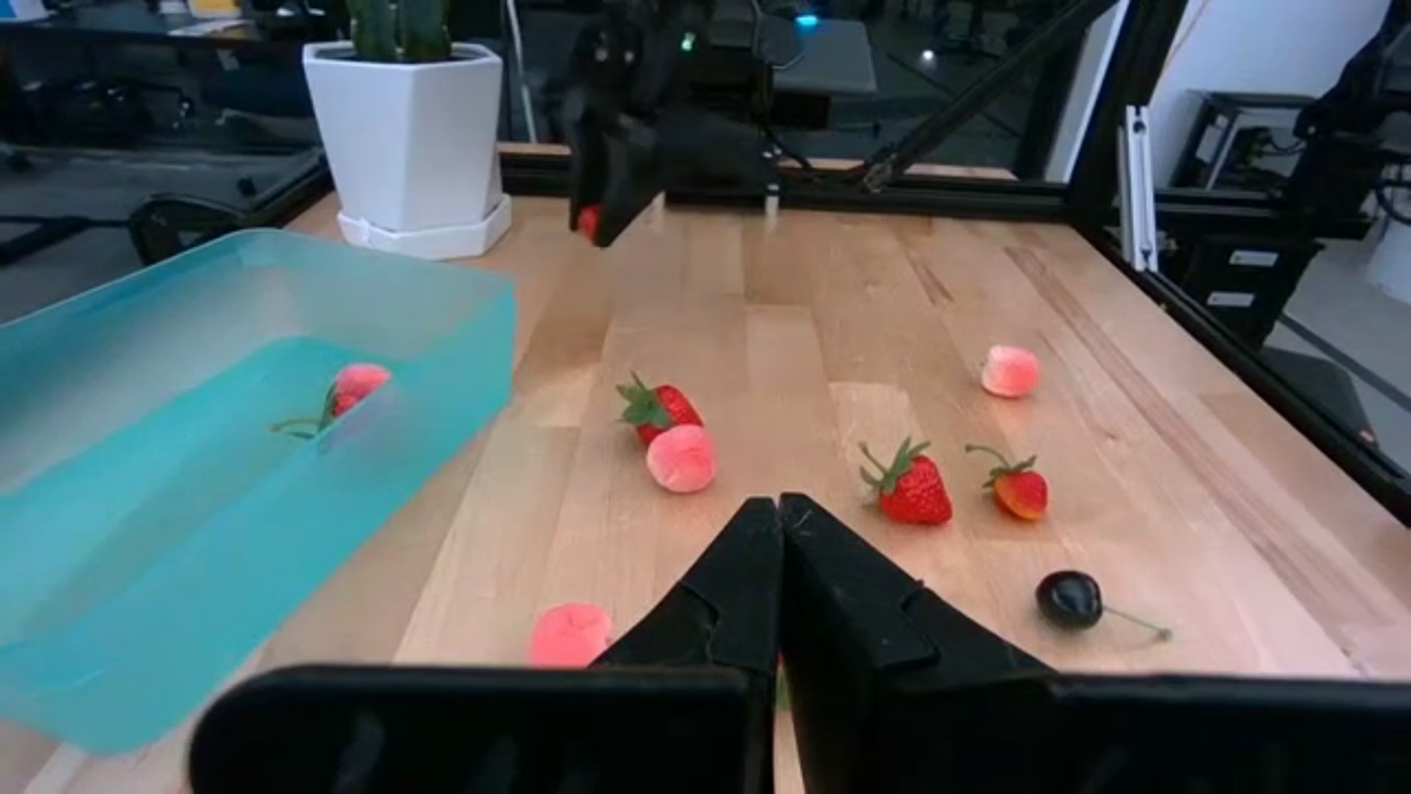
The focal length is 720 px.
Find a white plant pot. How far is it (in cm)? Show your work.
Location: (408, 113)
Opposite edges: (328, 153), (495, 144)
Apparent size = √((495 - 328)² + (153 - 144)²) = 167 px
Real size ≈ 11.7 cm
Depth = focal length × real size / apparent size = 720 × 11.7 / 167 = 50.4 cm
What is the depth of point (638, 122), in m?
0.424
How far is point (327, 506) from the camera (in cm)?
28.0
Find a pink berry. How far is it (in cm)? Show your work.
Location: (1010, 365)
Opposite edges: (982, 371), (1037, 371)
Apparent size = 1037 - 982 = 55 px
Real size ≈ 3.2 cm
Depth = focal length × real size / apparent size = 720 × 3.2 / 55 = 41.9 cm
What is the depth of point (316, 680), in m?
0.034
